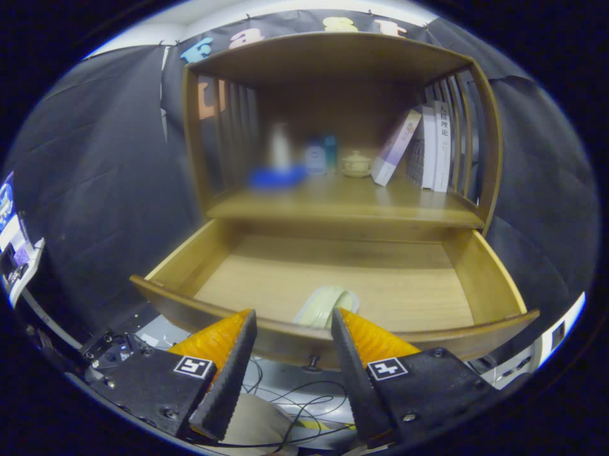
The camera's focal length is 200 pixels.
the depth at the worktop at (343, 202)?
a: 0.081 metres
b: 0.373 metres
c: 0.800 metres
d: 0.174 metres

b

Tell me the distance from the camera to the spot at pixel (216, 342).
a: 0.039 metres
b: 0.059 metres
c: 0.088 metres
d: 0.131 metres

c

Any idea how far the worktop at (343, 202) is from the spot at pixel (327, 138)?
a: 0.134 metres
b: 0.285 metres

b

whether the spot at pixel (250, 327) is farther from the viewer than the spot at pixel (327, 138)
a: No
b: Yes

a

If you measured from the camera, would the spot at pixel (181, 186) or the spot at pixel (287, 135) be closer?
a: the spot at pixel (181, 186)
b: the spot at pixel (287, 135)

b

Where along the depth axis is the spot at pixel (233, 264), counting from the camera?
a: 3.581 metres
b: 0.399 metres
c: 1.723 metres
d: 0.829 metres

b

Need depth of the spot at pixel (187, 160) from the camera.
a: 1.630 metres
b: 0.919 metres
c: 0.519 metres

b

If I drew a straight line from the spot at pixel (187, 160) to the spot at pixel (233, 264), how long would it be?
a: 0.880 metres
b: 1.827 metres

a

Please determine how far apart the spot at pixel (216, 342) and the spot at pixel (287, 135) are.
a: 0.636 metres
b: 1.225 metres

a

